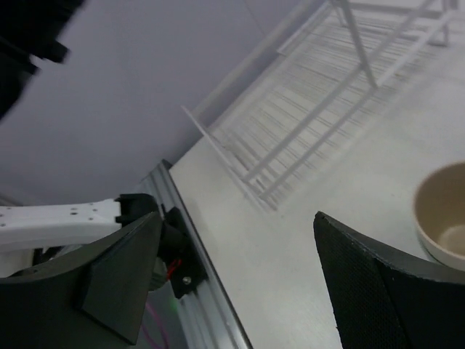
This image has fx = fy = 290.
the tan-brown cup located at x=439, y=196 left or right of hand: right
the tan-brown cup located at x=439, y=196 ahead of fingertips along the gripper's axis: 6.1 centimetres
